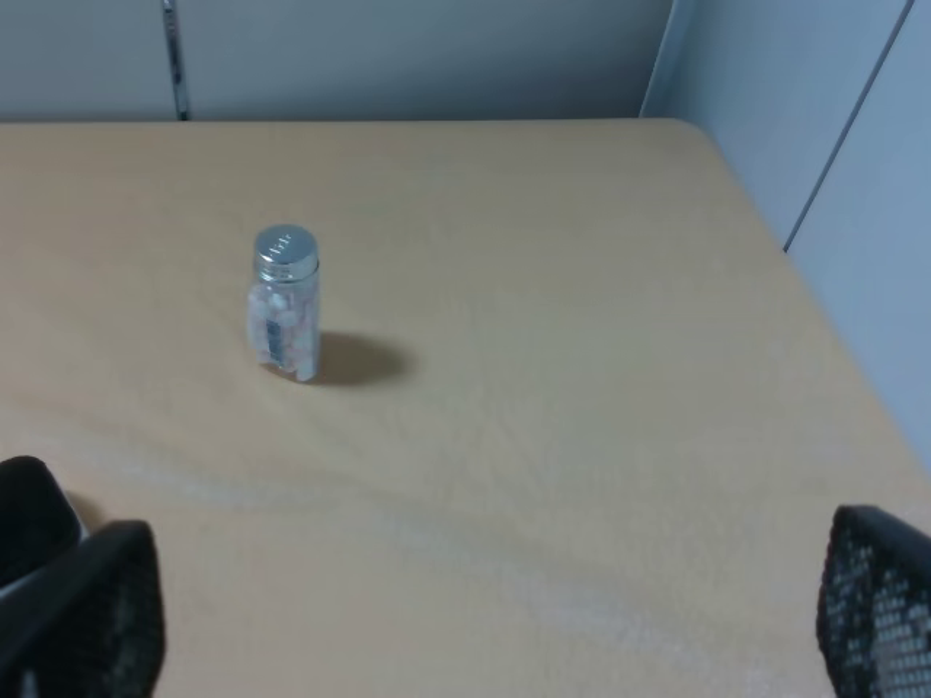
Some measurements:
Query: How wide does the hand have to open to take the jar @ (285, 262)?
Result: 3.6 cm.
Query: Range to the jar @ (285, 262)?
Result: 43.4 cm.
